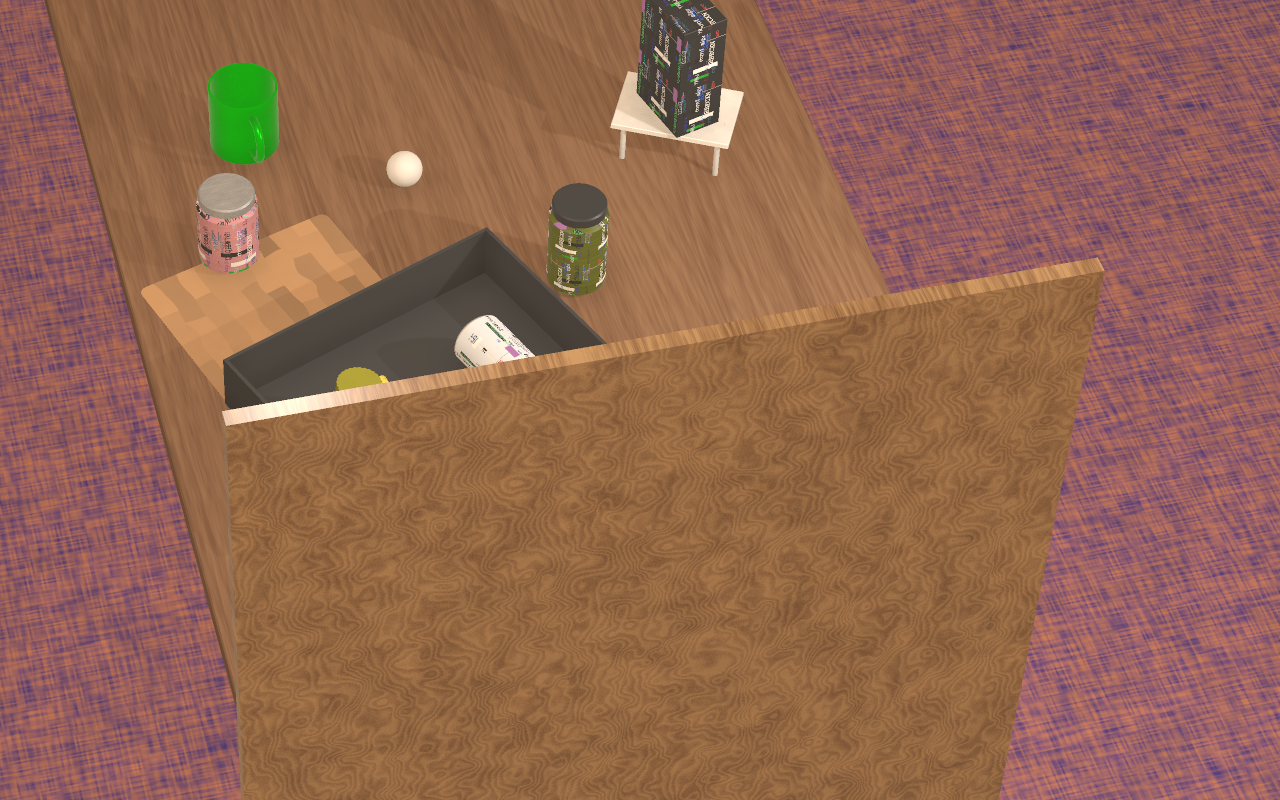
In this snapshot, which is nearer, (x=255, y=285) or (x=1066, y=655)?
(x=255, y=285)

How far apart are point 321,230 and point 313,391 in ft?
0.895

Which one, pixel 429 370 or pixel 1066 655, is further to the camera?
pixel 1066 655

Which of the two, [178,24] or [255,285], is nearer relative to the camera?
[255,285]

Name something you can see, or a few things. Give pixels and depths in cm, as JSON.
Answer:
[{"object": "ball", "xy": [404, 168], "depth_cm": 457.8}, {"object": "box", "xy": [682, 62], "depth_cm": 451.0}]

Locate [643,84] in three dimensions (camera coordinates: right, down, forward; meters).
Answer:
(0.004, -0.395, 4.628)

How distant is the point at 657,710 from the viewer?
4.164 m

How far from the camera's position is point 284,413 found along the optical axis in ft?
11.924

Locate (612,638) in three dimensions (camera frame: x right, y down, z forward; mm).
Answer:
(-30, 261, 4043)

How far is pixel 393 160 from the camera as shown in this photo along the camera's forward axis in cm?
458.4

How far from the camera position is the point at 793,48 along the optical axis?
616.7 centimetres

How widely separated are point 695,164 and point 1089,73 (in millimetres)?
1662

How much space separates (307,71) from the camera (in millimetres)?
4746

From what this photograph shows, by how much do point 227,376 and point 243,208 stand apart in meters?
0.232

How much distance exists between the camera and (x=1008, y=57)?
6178 mm

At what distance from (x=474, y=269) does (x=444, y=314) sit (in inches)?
2.89

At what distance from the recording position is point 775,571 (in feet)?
13.251

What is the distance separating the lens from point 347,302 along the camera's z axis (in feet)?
14.336
